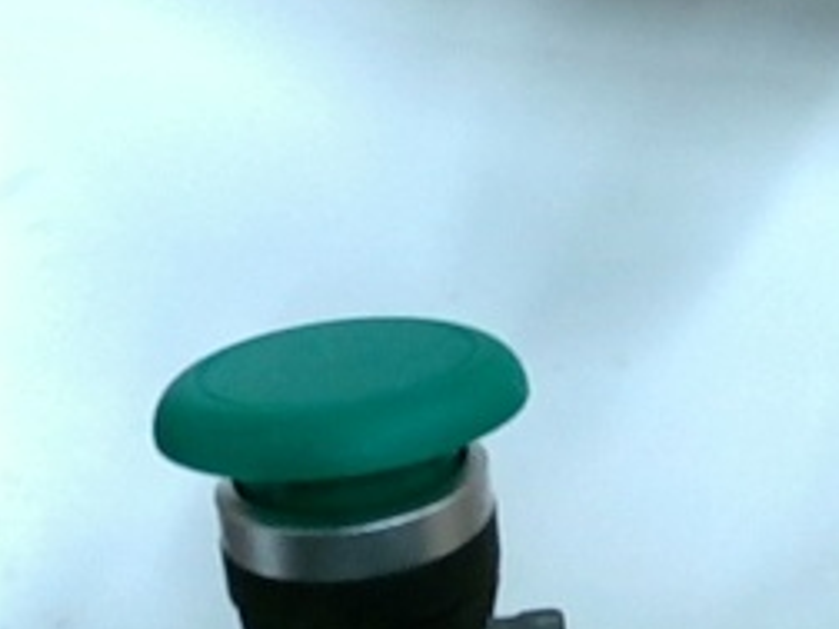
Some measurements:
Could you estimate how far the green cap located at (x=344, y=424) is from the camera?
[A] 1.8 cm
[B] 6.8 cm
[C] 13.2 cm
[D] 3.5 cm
C
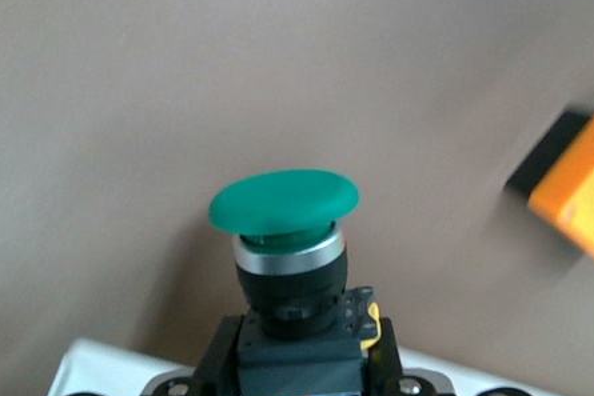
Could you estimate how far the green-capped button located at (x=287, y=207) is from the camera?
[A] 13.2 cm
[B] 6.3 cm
A
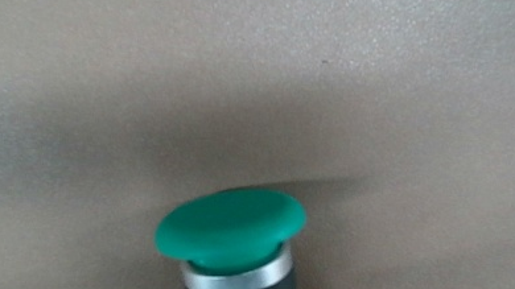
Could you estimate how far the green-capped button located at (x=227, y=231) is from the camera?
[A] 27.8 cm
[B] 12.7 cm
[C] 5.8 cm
B
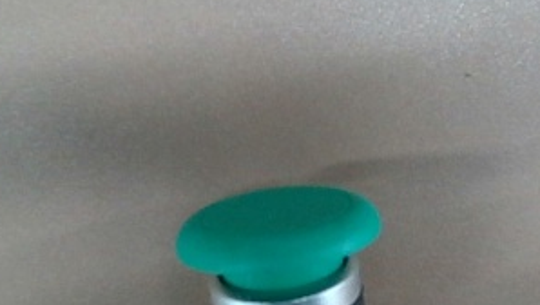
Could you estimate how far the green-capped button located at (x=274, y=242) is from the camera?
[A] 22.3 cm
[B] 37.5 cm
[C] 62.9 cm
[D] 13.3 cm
D
